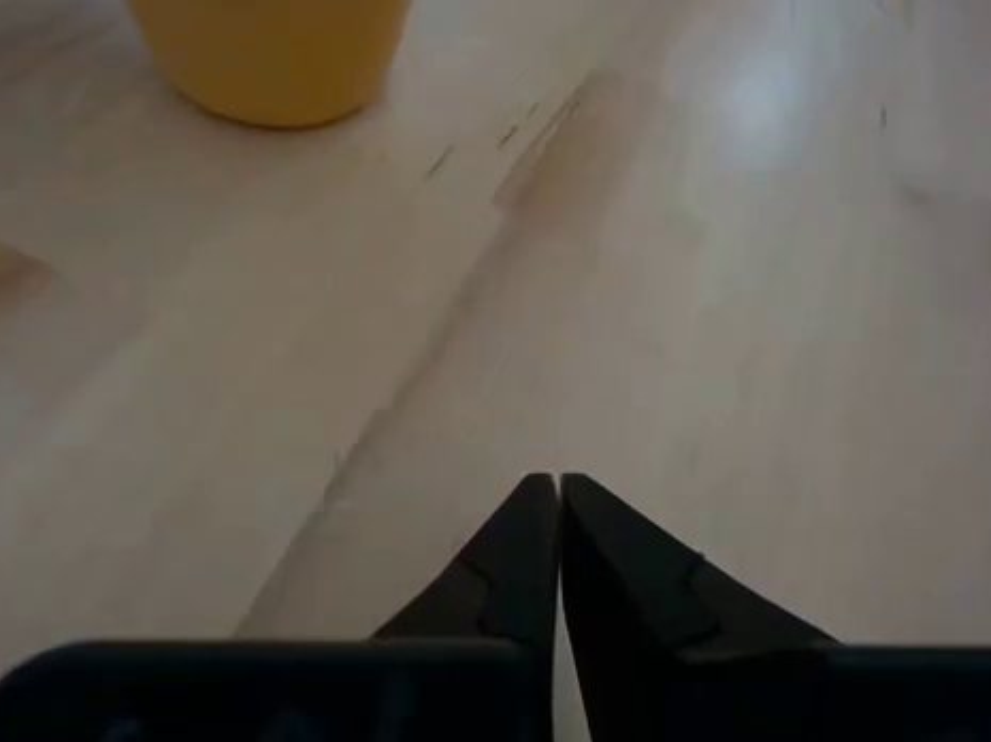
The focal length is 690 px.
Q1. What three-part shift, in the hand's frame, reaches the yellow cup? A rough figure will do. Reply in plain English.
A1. 59 mm left, 71 mm up and 68 mm forward.

